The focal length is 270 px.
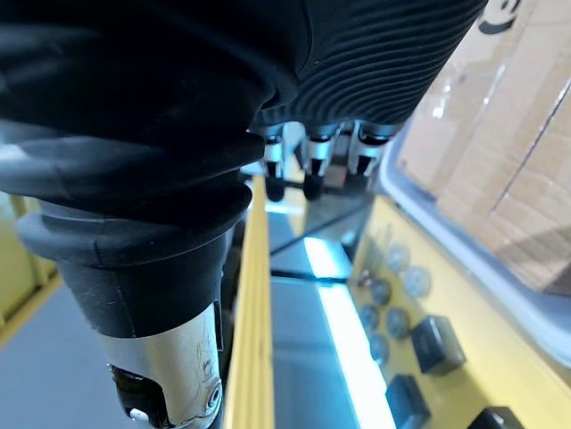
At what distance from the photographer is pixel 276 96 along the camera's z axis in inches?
2.74

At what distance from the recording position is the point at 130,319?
0.066 meters

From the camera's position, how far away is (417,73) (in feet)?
0.249

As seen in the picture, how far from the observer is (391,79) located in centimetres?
7.8

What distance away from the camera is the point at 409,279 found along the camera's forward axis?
0.779 m

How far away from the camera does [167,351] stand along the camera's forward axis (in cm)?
7.5

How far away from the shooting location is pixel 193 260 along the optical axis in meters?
0.064

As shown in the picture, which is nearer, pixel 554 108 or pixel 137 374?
pixel 137 374

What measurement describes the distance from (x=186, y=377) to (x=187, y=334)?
0.056 feet

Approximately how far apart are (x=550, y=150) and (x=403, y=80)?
0.182 m

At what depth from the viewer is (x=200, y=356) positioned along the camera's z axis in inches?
3.29

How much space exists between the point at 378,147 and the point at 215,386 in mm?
123

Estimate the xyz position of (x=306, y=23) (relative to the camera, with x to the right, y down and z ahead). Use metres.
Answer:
(0.005, -0.041, 0.054)

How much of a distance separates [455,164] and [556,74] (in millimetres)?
97

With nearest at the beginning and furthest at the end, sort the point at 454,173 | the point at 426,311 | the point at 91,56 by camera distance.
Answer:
the point at 91,56, the point at 454,173, the point at 426,311

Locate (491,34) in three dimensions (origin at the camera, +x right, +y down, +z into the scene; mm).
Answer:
(197, -180, 246)

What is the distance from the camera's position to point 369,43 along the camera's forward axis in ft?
0.212

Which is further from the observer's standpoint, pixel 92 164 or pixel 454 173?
pixel 454 173

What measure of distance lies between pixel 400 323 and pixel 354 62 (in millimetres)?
841

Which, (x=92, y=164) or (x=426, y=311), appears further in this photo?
(x=426, y=311)

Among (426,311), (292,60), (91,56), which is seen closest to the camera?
(91,56)

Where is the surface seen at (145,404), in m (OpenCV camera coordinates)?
(-0.040, 0.053, 0.081)

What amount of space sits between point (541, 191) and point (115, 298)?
0.835 ft
